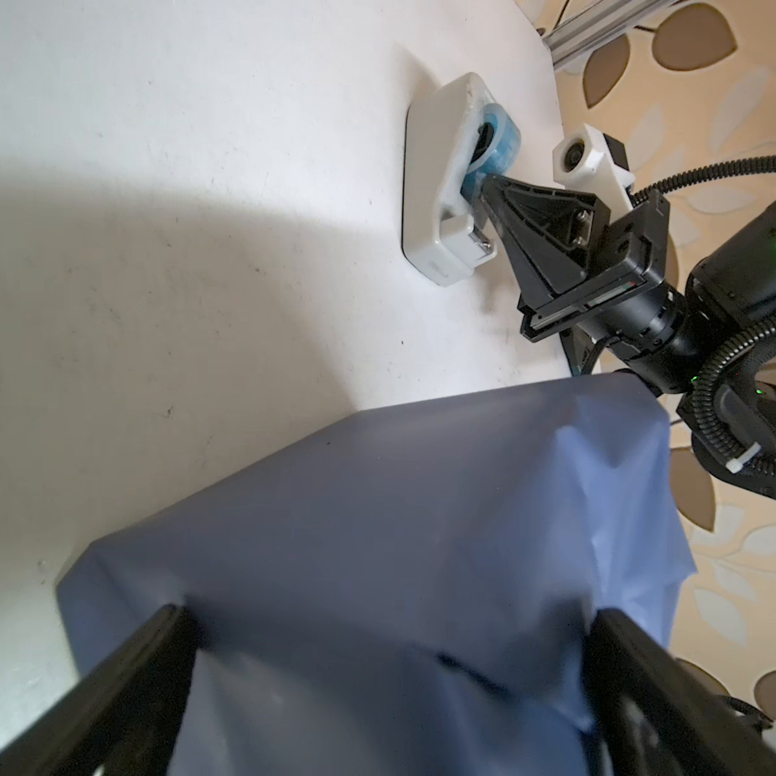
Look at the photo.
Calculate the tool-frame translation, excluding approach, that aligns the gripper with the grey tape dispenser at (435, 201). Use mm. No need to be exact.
right by 28mm / up by 64mm

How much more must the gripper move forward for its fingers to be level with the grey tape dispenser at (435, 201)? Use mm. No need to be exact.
about 220mm

